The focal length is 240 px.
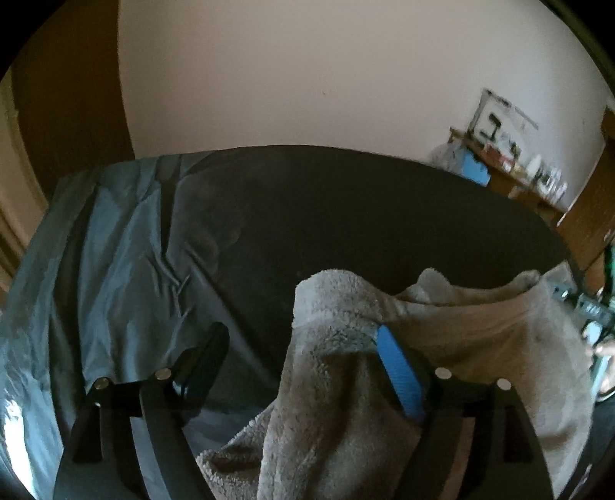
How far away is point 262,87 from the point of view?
3.312ft

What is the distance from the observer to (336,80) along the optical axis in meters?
0.989

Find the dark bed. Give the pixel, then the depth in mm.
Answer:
(346, 215), 248 mm

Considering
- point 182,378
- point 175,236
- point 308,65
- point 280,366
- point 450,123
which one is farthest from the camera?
point 450,123

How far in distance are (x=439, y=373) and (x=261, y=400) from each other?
11.5 centimetres

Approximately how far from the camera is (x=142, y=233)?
204 mm

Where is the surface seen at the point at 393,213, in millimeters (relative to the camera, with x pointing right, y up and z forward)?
(101, 60, 259)

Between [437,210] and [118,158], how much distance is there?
1.689m

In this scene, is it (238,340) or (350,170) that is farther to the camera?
(350,170)

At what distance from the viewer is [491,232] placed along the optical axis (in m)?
0.265

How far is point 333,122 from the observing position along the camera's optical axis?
47.43 inches

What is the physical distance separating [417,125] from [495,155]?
556 mm

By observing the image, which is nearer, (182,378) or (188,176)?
(182,378)

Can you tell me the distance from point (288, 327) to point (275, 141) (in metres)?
1.387

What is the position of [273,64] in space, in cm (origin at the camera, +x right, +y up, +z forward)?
(-17.7, 105.8, 89.9)

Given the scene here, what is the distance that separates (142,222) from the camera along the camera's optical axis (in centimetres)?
21.3

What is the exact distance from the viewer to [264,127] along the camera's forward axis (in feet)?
3.984

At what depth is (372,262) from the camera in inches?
8.41
